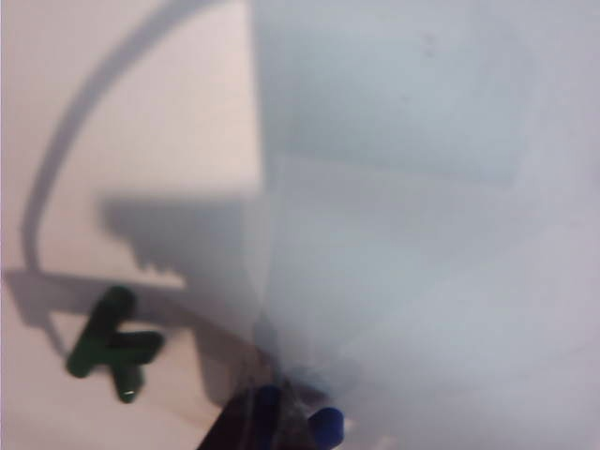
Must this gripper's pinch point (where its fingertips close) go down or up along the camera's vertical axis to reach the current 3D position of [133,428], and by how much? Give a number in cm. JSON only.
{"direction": "down", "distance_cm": 2.3}

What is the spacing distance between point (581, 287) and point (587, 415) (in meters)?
0.039

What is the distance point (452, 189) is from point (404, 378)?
49 mm

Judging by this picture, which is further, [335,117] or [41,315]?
[41,315]

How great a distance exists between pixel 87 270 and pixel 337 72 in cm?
7.0

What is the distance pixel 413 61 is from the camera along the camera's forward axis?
0.066m

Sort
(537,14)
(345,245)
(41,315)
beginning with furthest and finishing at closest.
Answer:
(41,315) > (345,245) > (537,14)

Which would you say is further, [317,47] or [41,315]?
[41,315]

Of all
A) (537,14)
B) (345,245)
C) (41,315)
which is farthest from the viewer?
(41,315)

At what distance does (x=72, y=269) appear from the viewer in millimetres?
97

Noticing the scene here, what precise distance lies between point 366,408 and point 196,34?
0.092m

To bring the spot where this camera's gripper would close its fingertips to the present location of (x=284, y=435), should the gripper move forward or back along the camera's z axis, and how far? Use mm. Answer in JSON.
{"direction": "back", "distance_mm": 18}

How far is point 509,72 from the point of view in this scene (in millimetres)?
65

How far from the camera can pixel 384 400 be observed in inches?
4.13

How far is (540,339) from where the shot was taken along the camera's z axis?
0.293 feet

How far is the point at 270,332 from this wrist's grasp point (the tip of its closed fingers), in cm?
1.2

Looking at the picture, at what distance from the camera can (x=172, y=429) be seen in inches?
4.82

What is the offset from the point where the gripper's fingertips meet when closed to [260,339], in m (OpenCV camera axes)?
(-0.002, -0.010, 0.004)

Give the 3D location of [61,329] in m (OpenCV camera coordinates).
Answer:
(-0.061, 0.027, 0.108)

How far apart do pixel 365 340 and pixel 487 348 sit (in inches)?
1.03

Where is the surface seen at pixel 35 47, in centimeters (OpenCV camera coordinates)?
(-4.6, -3.0, 7.3)

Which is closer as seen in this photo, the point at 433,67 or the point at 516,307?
the point at 433,67

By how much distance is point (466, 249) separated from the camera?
0.081 metres

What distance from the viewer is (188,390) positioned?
4.44 inches

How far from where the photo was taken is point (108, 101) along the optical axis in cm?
7.6

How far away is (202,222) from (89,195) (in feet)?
0.077

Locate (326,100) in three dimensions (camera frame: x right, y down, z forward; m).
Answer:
(0.004, -0.020, 0.070)
